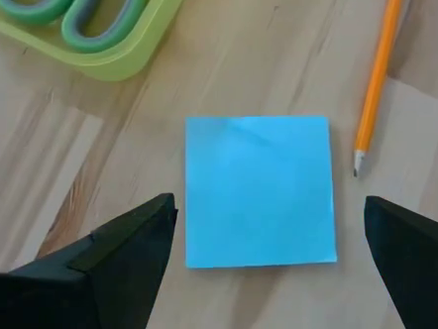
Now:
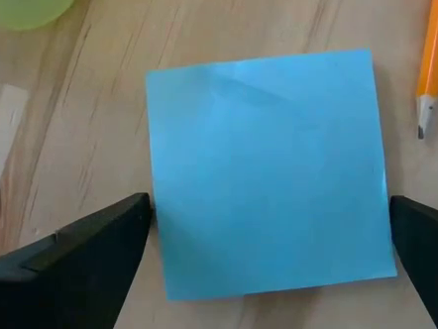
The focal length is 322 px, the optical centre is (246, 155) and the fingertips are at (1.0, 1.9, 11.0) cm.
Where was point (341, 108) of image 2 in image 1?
[306, 152]
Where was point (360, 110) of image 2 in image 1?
[318, 154]
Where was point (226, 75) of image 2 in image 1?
[238, 125]
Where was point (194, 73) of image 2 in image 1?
[218, 122]
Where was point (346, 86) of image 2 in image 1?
[310, 139]
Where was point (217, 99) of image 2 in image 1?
[231, 140]
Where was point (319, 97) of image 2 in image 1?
[294, 143]
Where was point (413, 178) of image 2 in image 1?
[350, 201]
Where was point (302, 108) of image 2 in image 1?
[283, 149]
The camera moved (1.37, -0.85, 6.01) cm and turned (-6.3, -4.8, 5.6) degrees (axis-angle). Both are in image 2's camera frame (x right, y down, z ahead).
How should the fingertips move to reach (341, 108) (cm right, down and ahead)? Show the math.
Match in image 1: (306, 152)
Lens distortion: small
With the camera's turn undone = (306, 152) rotated by (6.3, 4.8, -5.6) degrees = (333, 109)
Shift in x = 333 - 341 = -8 px, too small to triangulate
Estimated depth: about 10.6 cm
Right of the camera = (x - centre x) * depth / focal length = (341 - 246) * 10.6 / 322 = 3.1 cm
Down from the camera = (y - centre y) * depth / focal length = (108 - 155) * 10.6 / 322 = -1.5 cm
Offset = (right, down, depth) - fingertips = (3.1, -1.5, 10.6) - (1.0, 1.9, 11.0) = (2.1, -3.4, -0.4) cm
Between the fingers? no
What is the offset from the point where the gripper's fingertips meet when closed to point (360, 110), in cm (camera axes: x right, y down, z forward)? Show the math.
Match in image 1: (318, 154)
Lens distortion: small
With the camera's turn undone = (318, 154) rotated by (6.3, 4.8, -5.6) degrees = (345, 109)
Shift in x = 345 - 360 = -15 px
Pixels from centre = 345 - 246 = 99 px
Depth = (focal length * move right - pixels from centre * move ahead) / shift = (322 * 1.37 - 99 * 6.01) / (-15) = (441.14 - 594.99) / (-15) = -153.85 / (-15) = 10.3 cm
Right of the camera = (x - centre x) * depth / focal length = (360 - 246) * 10.3 / 322 = 3.6 cm
Down from the camera = (y - centre y) * depth / focal length = (110 - 155) * 10.3 / 322 = -1.4 cm
Offset = (right, down, depth) - fingertips = (3.6, -1.4, 10.3) - (1.0, 1.9, 11.0) = (2.6, -3.3, -0.7) cm
Between the fingers? no
